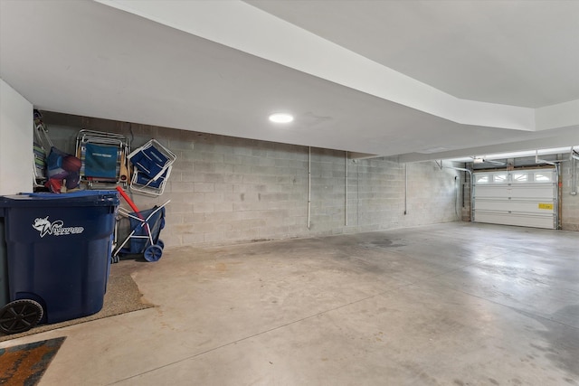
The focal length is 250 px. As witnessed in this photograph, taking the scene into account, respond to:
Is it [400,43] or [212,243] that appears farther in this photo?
[212,243]

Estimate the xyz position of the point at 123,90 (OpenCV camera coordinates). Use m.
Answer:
(-1.55, -0.95, 2.35)

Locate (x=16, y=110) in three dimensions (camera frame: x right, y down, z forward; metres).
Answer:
(-2.55, -0.77, 2.35)

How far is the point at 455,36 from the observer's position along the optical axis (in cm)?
182

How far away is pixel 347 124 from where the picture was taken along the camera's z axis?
336 centimetres

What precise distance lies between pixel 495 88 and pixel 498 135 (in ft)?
4.86

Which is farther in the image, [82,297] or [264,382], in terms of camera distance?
[82,297]

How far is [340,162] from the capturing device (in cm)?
632

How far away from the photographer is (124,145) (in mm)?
3709

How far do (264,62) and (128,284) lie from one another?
257 centimetres

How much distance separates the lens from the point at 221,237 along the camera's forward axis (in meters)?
4.61

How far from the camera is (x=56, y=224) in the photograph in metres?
1.81

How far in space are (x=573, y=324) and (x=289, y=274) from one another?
2.53 m

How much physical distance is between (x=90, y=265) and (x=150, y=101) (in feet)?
5.45

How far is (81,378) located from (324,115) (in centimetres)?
295

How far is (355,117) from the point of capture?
3061 mm

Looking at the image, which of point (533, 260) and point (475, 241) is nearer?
point (533, 260)

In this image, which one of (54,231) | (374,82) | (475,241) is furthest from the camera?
(475,241)

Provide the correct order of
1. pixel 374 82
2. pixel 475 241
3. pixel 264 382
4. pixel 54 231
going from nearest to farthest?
pixel 264 382, pixel 54 231, pixel 374 82, pixel 475 241

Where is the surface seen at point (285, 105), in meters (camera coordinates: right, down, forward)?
(-0.04, -0.93, 2.66)

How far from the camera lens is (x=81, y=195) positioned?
1.87m

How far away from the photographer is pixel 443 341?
5.72 ft

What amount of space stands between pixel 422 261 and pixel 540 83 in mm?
2552
